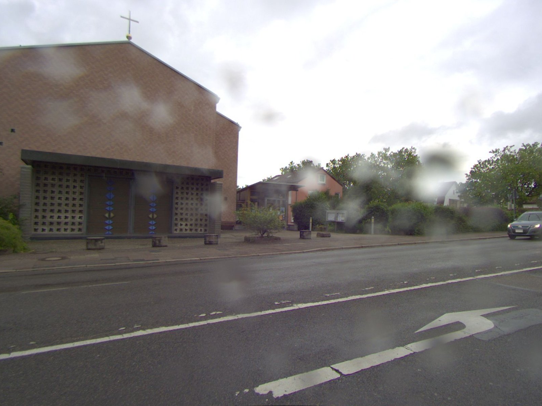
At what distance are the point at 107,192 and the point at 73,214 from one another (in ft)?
6.33

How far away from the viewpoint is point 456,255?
10.2 metres

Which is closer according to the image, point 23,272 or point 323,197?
point 23,272

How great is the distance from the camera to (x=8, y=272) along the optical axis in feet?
27.9

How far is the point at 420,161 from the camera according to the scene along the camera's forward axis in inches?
2526

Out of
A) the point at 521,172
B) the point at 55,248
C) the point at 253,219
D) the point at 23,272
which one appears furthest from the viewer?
the point at 521,172

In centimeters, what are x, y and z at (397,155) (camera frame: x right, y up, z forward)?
(2415, 878, 6252)

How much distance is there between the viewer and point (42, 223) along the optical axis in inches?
665

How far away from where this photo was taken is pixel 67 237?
1639cm

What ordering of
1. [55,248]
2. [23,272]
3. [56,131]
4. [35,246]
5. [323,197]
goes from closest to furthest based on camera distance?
[23,272], [55,248], [35,246], [56,131], [323,197]

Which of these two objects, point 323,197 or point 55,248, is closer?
point 55,248

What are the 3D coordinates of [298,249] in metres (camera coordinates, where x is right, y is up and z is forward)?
(1.12, -1.77, 13.23)

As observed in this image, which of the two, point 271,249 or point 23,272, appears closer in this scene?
point 23,272

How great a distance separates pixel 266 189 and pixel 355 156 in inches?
2026

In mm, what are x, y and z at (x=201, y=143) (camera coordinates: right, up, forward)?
(-5093, 4214, 24742)

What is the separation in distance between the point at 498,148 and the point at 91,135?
5521 cm

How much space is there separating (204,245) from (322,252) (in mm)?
4757

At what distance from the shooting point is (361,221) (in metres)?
24.2

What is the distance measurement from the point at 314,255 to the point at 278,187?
20.3 metres

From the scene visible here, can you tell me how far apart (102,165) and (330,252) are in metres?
13.1

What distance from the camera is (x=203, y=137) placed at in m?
24.8

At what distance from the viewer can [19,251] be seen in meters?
11.2

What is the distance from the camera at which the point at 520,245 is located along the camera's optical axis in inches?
510
